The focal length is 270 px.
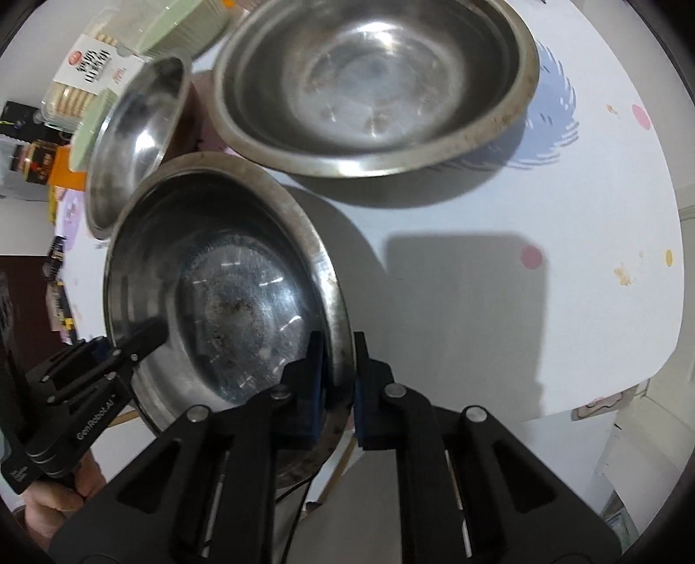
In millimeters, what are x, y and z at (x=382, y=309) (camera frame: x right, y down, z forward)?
(27, 22, 152)

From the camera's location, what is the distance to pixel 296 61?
0.15m

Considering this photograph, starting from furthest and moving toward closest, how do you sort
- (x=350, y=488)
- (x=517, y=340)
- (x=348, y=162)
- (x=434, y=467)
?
(x=350, y=488) > (x=517, y=340) > (x=348, y=162) > (x=434, y=467)

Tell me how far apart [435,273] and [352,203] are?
0.06 m

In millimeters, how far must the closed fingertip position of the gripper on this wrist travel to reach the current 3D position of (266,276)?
63

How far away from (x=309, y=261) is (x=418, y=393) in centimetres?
5.6

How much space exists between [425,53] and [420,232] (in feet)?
0.43

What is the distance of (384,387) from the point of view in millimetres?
78

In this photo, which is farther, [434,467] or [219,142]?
[219,142]

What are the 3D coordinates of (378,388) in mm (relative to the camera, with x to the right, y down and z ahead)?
(14, 38, 81)

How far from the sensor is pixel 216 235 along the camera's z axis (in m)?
0.16

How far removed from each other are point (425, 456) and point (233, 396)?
159mm

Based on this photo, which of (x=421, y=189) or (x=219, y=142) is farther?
(x=219, y=142)

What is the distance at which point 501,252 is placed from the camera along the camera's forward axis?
0.422 ft

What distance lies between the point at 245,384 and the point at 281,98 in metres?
0.20

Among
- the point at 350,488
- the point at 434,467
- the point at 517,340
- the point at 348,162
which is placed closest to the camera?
the point at 434,467

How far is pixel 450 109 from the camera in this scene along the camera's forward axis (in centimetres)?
13.0

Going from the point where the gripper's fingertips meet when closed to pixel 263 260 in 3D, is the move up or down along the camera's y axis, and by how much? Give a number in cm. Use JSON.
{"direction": "up", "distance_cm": 4.3}

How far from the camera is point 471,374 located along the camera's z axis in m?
0.13

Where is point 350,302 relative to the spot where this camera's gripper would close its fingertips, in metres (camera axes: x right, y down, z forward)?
(0.008, -0.018, 0.029)

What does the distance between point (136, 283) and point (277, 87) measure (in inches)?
6.95

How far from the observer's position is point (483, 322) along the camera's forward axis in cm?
13.3

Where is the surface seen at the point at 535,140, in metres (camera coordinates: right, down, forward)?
(0.124, -0.082, 0.116)

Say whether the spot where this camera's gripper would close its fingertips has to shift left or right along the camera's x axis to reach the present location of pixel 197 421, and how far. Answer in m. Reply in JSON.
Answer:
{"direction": "left", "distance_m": 0.041}

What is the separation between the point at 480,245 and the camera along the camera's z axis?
13.3 centimetres

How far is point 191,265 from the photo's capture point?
0.564 feet
